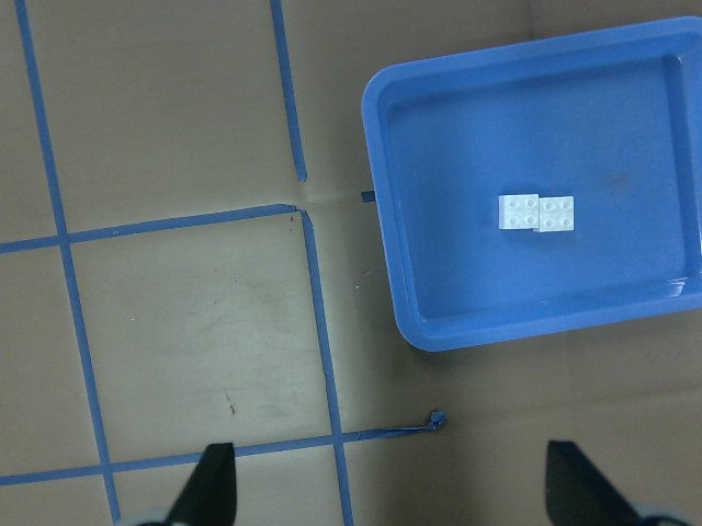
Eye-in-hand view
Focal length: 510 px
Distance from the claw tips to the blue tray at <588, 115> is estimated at 439 mm.
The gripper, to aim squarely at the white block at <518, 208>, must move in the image up.
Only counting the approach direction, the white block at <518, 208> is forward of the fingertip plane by 329 mm.
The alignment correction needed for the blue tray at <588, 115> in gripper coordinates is 210 mm right and 163 mm up.
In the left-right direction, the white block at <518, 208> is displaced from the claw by 139 mm right.
